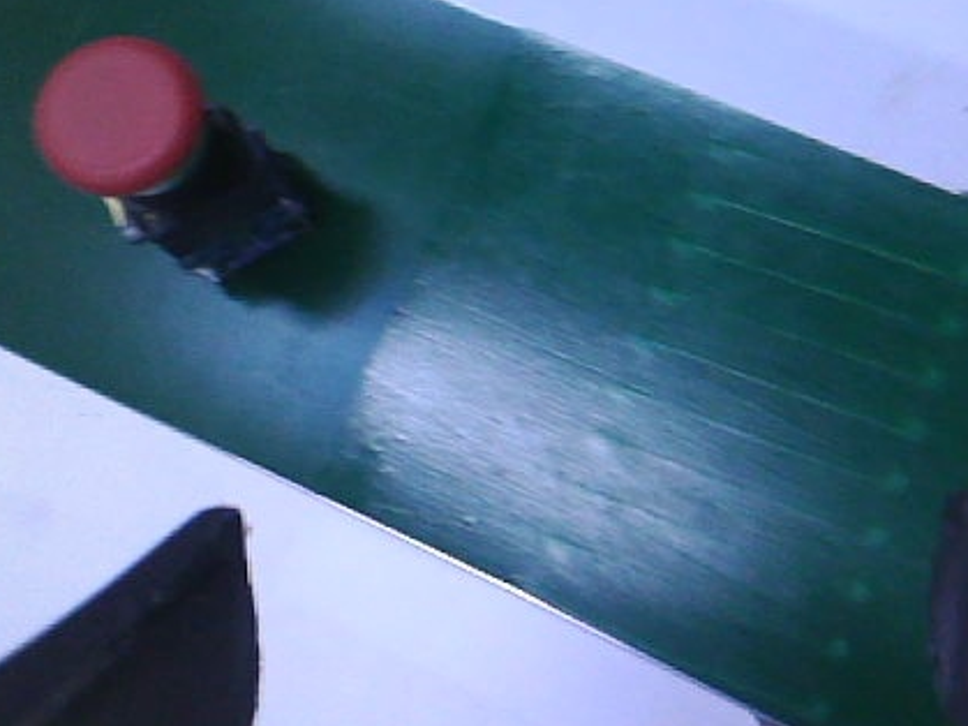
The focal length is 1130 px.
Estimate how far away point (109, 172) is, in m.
0.260
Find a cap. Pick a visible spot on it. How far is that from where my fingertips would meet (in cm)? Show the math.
Where the fingertips would meet: at (620, 590), depth ≈ 11.7 cm
Cap: at (118, 107), depth ≈ 26.4 cm
Ahead = object depth - fingertip depth = 26.4 - 11.7 = 14.7 cm
Right of the fingertips ≈ -11.2 cm
Down from the fingertips ≈ -7.1 cm
Distance = √(ahead² + right² + down²) = √(14.7² + (-11.2)² + (-7.1)²) = 19.8 cm
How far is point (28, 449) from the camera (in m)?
0.390
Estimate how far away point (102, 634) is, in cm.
8.8
